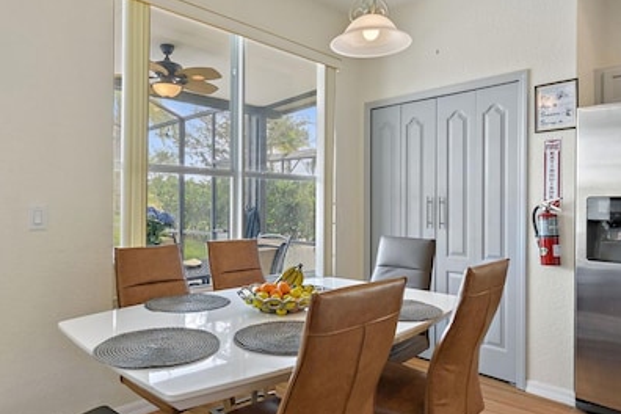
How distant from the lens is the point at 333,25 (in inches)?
148

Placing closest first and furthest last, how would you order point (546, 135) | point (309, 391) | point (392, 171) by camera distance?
point (309, 391) < point (546, 135) < point (392, 171)

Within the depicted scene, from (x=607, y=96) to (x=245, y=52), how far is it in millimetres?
2489

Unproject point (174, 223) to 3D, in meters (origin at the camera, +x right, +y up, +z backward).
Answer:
(-0.90, -0.11, -2.82)

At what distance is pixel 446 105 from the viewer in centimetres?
343

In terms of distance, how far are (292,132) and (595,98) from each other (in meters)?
2.11

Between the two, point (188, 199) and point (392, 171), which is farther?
point (392, 171)

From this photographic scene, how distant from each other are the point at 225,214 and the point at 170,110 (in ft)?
2.72

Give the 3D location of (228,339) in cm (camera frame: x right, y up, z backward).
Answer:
(-29, -46, -151)

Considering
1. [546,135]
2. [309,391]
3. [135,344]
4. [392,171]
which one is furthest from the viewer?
[392,171]

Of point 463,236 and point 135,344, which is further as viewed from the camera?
point 463,236

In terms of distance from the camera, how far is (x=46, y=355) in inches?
82.5

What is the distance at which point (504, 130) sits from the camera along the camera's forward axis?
3161mm

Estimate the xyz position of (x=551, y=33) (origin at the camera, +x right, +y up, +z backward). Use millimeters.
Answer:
(1517, 1106, -2949)

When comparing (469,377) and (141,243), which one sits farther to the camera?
(141,243)

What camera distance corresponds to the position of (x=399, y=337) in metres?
1.60

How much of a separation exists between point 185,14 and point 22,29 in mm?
950

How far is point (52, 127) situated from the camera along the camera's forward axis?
2110mm

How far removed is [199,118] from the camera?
118 inches

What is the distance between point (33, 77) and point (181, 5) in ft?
3.28

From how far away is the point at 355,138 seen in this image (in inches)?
155

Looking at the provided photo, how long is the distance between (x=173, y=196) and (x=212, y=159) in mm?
414

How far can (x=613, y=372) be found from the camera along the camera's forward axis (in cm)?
265
